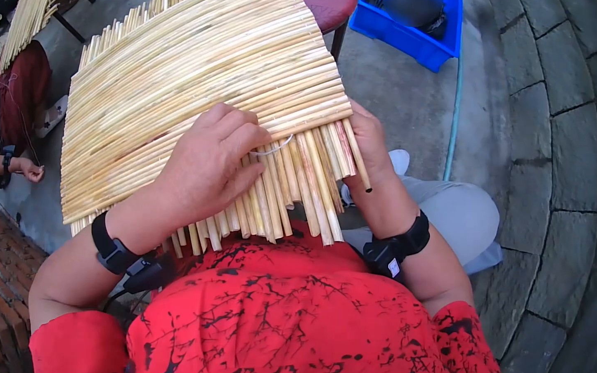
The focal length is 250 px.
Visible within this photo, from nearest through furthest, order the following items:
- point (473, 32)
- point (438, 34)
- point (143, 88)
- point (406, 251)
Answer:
point (406, 251) → point (143, 88) → point (438, 34) → point (473, 32)

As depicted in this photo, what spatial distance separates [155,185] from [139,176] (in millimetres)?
120

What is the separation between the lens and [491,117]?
83.5cm

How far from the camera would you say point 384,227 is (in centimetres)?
28.8

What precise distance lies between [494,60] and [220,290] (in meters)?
1.314

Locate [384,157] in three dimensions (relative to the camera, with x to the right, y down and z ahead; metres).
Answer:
(0.098, -0.032, 0.276)

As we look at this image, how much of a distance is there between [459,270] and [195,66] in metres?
0.457

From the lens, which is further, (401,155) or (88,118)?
(401,155)

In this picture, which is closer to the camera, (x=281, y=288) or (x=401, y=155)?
(x=281, y=288)

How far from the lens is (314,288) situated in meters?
0.221

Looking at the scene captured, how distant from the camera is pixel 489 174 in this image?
2.616 ft

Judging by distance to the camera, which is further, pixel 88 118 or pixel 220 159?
pixel 88 118

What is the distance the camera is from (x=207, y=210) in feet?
0.713

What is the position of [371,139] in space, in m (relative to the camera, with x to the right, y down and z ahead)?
(0.079, -0.050, 0.263)

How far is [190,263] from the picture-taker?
0.287 metres

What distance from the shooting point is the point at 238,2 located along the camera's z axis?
1.003 feet

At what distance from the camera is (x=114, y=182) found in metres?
0.294

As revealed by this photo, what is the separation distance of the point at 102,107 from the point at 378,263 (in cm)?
47.9

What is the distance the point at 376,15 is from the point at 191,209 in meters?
0.847

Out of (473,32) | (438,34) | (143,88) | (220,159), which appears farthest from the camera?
(473,32)

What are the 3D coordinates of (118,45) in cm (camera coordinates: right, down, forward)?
(-34.3, -26.8, 33.9)

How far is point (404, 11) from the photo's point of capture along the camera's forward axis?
2.582ft

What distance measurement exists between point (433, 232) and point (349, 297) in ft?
0.503
